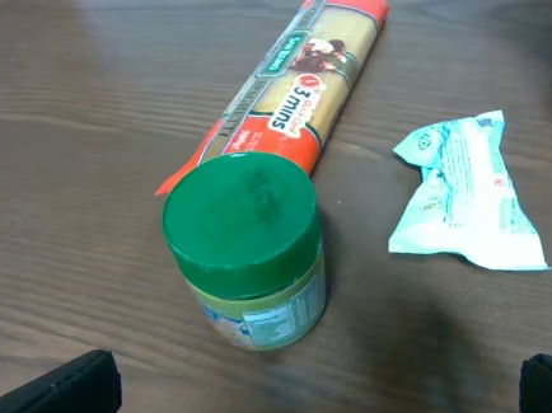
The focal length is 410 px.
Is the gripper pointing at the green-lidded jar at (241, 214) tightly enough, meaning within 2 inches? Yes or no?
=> Yes.
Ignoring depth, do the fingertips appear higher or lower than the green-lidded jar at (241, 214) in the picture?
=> Lower.
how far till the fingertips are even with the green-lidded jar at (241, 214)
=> 8.5 centimeters.
